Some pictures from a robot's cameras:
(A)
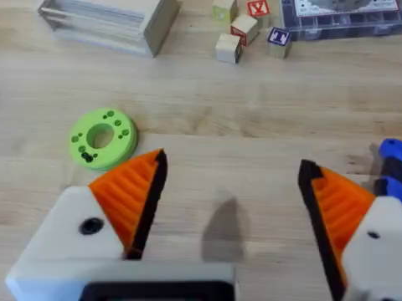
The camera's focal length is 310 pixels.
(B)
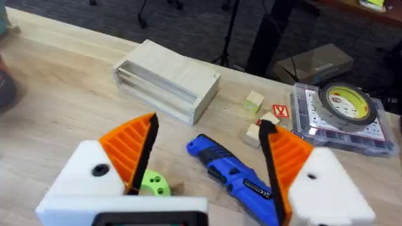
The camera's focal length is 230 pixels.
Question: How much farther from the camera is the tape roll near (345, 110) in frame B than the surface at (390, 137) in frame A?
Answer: 8.1 centimeters

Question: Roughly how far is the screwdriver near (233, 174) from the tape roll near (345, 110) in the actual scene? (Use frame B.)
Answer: 28.3 centimeters

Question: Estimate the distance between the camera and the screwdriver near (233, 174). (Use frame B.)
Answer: 36.0 centimeters

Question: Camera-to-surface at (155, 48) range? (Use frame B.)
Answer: 48.4 centimeters

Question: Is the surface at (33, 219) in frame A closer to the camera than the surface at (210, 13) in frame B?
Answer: Yes

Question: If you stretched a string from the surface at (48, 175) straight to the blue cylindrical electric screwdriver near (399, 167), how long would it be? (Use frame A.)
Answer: 44.7 centimeters

